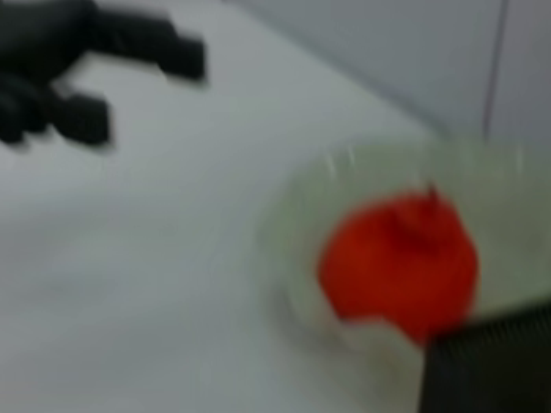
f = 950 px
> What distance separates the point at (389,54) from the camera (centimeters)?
76.7
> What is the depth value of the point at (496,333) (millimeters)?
365
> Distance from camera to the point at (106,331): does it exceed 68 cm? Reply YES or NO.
NO
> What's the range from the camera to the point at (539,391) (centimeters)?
39.6
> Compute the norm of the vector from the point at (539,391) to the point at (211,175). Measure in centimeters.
33.1
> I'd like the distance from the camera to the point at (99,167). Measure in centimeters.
67.9
